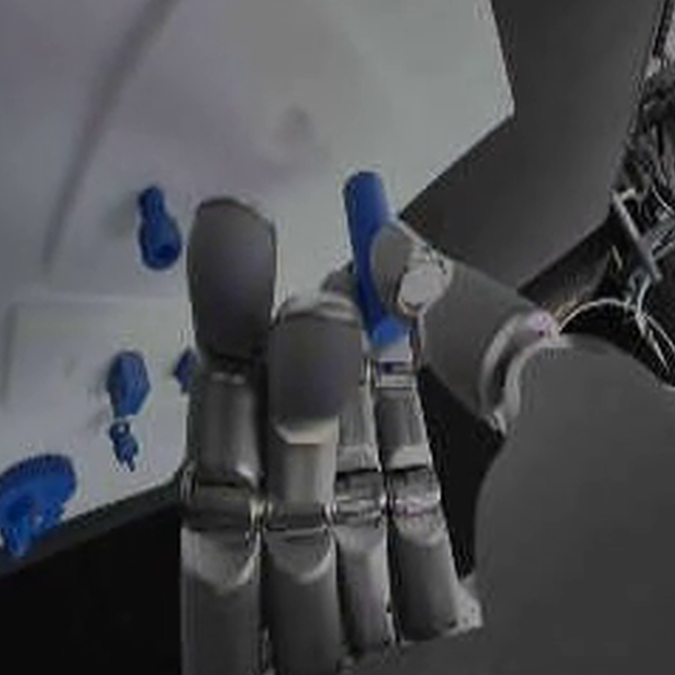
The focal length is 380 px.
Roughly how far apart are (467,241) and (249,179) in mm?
223

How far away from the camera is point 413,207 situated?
23.0 cm

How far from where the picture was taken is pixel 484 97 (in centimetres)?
16.8

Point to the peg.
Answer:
[362,244]

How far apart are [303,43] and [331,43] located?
1.0cm

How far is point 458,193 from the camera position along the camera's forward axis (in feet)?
0.789

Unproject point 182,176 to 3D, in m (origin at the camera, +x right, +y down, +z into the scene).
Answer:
(-0.054, -0.044, 0.126)

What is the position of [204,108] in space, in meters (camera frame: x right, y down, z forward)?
(-0.043, -0.056, 0.112)

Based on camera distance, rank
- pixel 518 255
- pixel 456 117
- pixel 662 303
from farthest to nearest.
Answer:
1. pixel 662 303
2. pixel 518 255
3. pixel 456 117

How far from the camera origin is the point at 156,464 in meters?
0.321

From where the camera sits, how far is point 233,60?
0.343ft

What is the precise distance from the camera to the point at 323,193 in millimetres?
173

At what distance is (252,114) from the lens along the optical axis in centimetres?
12.3

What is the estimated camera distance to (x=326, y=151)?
15.3cm

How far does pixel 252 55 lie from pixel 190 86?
0.75 inches

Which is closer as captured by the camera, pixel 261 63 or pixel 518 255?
pixel 261 63

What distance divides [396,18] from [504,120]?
102mm

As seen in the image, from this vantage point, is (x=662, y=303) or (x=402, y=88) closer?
(x=402, y=88)
